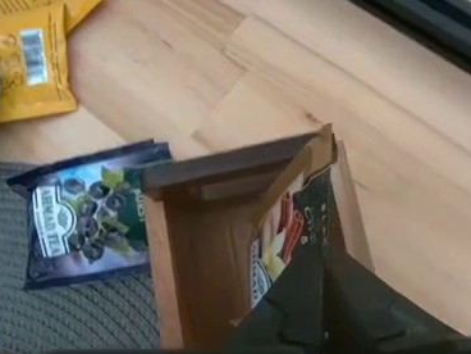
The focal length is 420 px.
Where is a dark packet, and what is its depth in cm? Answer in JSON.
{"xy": [82, 194], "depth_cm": 19.4}
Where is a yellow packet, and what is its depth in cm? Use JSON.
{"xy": [19, 40], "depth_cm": 22.4}
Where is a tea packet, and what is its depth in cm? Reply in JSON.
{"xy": [289, 219], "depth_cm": 11.9}
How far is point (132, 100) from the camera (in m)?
0.223
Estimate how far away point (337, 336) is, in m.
0.081
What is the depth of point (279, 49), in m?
0.219
